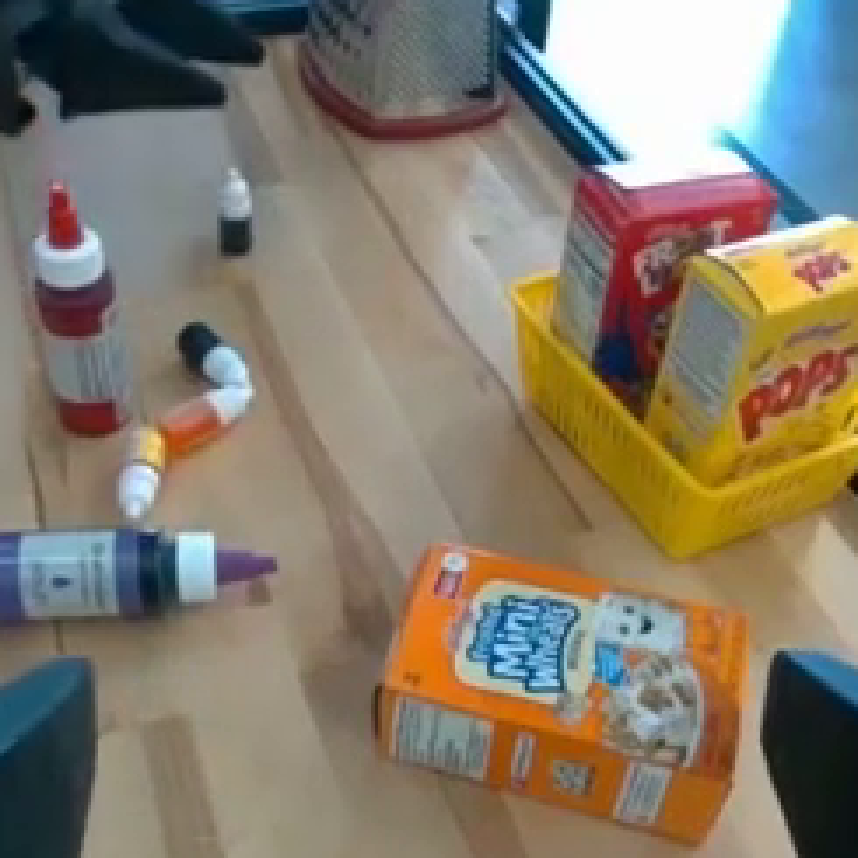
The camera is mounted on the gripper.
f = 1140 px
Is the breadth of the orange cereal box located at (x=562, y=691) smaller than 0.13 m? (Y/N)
Y
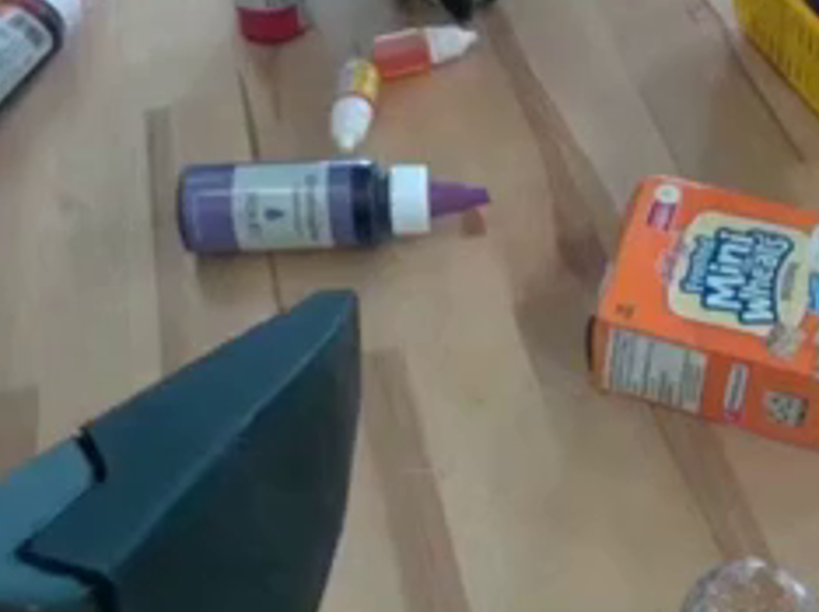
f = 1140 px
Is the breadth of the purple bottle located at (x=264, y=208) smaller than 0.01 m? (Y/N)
N
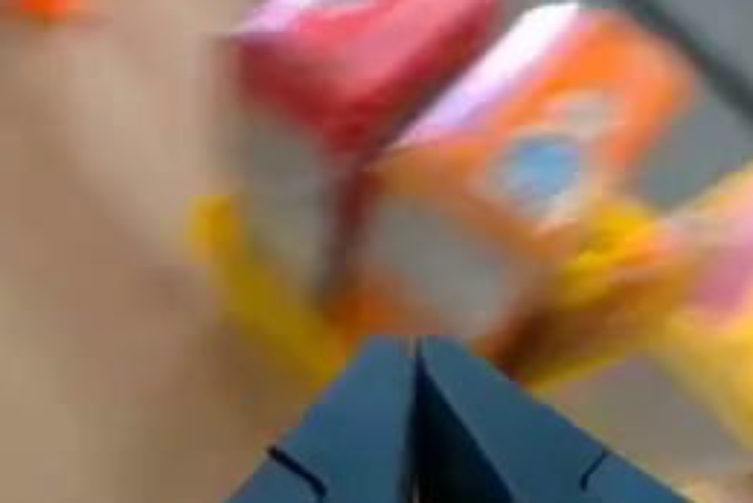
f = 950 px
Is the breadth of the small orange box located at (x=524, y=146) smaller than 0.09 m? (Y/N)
Y
